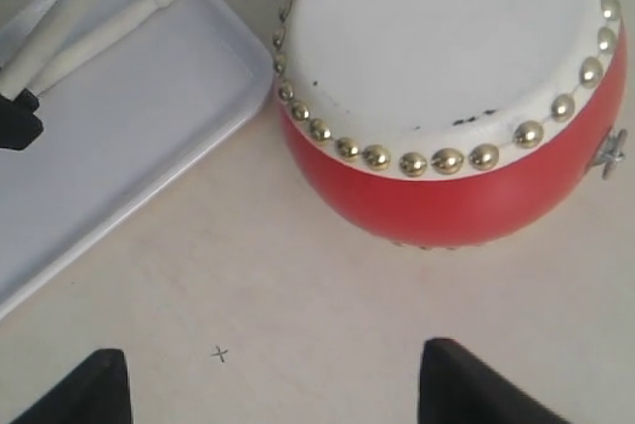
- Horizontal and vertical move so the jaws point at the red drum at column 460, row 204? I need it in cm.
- Aligning the claw with the red drum in the gripper's own frame takes 7.1 centimeters to the right and 0.4 centimeters up.
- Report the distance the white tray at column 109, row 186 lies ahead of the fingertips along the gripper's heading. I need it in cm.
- The fingertips would come level with the white tray after a forward move of 24.9 centimeters.
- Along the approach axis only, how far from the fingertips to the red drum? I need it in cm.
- The red drum lies ahead of the gripper tips, along the gripper axis, by 10.3 centimeters.
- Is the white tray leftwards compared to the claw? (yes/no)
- yes
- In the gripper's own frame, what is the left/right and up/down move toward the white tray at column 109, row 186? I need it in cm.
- The alignment correction needed for the white tray at column 109, row 186 in the gripper's frame is 9.2 centimeters to the left and 3.4 centimeters down.
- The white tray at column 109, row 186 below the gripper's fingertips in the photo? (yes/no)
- No.
